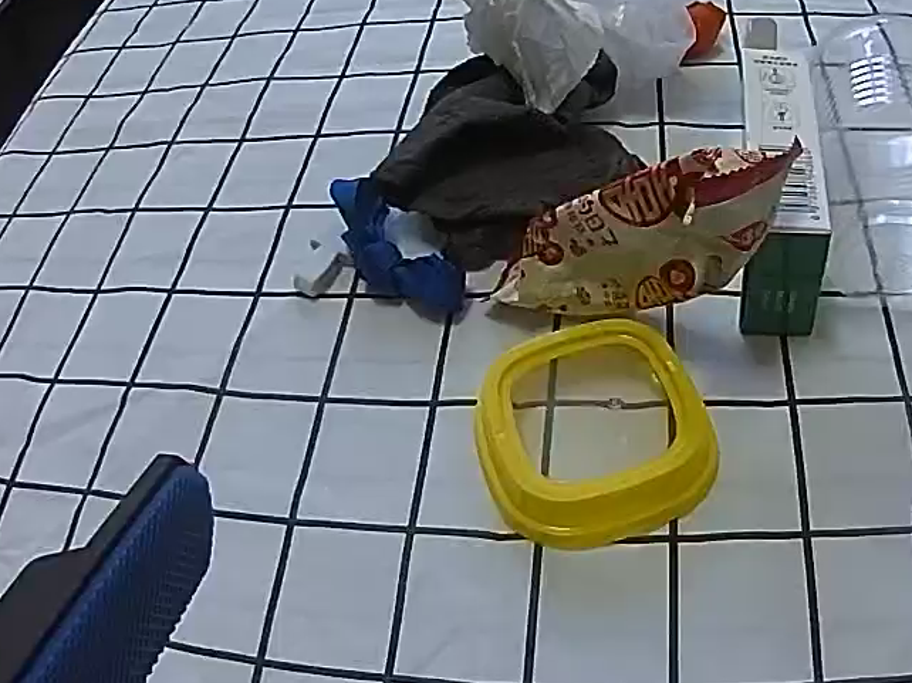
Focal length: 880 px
width across the snack bag ... 4.2 cm
the dark cloth at (483, 162) observed depth ... 33.0 cm
the snack bag distance to camera ... 25.8 cm
